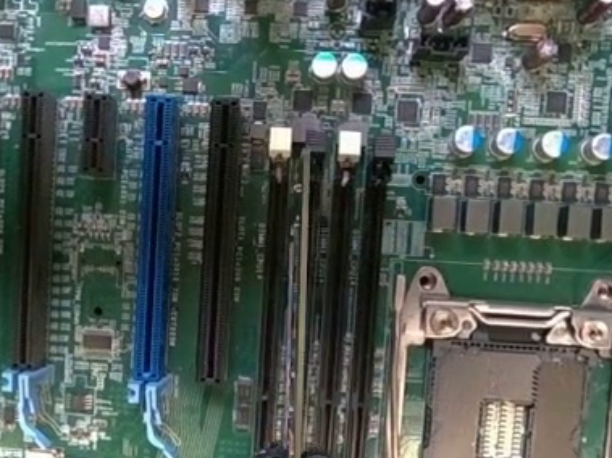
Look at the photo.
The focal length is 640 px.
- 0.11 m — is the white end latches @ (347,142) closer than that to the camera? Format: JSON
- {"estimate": false}
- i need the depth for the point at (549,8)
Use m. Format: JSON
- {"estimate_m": 0.215}
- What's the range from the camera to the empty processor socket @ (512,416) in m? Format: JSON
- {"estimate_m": 0.208}
